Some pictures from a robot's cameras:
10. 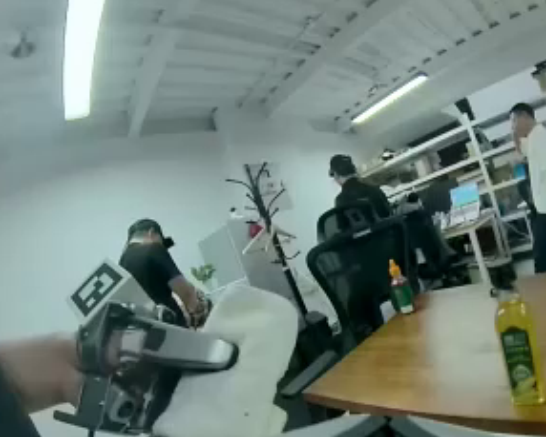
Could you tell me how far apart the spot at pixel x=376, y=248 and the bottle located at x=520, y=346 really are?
3.5ft
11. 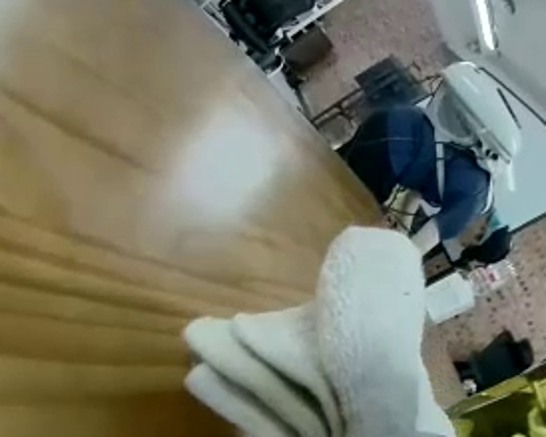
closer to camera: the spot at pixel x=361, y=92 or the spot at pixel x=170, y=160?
the spot at pixel x=170, y=160
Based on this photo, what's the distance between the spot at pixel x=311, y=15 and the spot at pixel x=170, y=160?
11.0ft
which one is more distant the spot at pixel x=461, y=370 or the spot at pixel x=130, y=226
the spot at pixel x=461, y=370
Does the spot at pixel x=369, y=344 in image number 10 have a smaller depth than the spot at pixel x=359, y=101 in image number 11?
yes
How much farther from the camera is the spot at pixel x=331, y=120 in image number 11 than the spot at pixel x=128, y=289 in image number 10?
13.5ft
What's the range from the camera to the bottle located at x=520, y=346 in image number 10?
0.8ft
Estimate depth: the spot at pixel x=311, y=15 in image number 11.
9.4ft
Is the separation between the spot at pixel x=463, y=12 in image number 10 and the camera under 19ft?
yes
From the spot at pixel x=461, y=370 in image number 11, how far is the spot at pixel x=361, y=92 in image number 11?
12.2ft
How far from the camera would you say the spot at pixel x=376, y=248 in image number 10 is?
4.2ft
